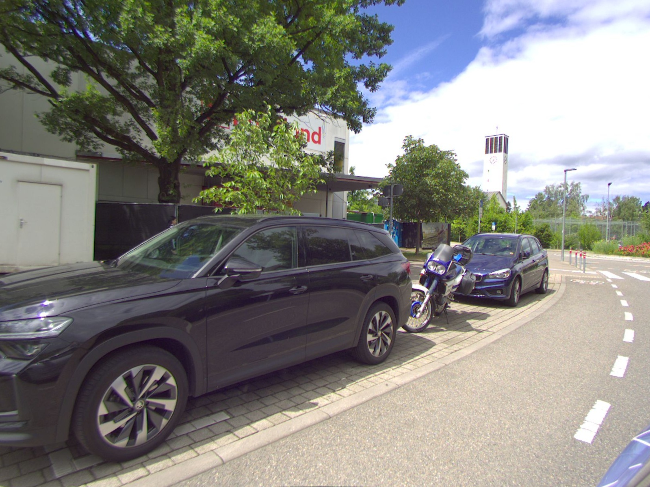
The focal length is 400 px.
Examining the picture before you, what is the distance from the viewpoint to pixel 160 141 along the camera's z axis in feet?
33.2

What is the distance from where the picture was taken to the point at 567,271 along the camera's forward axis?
55.3ft

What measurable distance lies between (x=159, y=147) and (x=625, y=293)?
1278cm

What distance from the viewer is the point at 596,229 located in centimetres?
5038

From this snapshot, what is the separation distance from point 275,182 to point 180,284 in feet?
18.1

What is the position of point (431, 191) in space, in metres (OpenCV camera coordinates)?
(5.86, -2.78, 22.23)

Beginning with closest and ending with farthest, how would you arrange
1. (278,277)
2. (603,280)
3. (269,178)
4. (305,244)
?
(278,277) → (305,244) → (269,178) → (603,280)

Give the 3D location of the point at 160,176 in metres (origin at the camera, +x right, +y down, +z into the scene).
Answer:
(-7.01, -2.75, 17.10)

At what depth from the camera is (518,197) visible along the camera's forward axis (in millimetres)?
55025

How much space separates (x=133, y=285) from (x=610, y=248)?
130 feet

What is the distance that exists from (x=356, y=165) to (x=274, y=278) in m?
38.7

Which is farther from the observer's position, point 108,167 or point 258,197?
point 108,167

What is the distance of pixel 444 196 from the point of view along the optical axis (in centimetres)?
2168

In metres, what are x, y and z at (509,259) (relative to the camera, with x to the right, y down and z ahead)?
(4.06, 0.34, 8.92)

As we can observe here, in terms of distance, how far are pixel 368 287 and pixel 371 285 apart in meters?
0.05

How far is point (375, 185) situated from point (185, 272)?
70.4ft

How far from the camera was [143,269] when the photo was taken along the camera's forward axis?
3.22 metres

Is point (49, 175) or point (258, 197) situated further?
point (49, 175)

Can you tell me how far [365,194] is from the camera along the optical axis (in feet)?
133

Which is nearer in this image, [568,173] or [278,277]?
[278,277]

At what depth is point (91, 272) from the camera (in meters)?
3.07

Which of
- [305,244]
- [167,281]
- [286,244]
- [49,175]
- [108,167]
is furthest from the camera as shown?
[108,167]

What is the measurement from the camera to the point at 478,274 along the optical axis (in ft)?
24.5
